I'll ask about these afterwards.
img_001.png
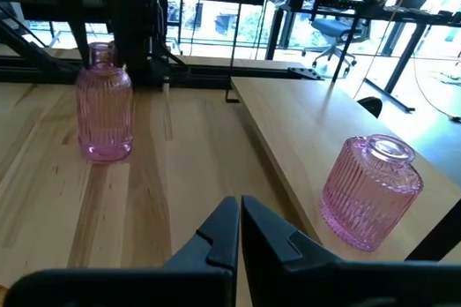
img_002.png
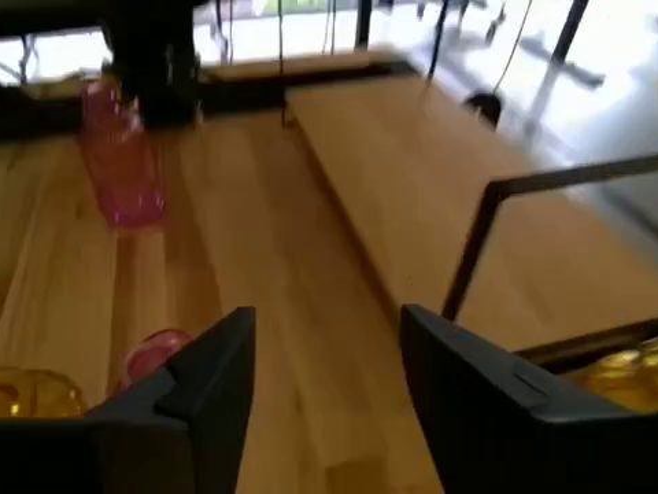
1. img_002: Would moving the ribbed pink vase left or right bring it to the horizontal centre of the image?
right
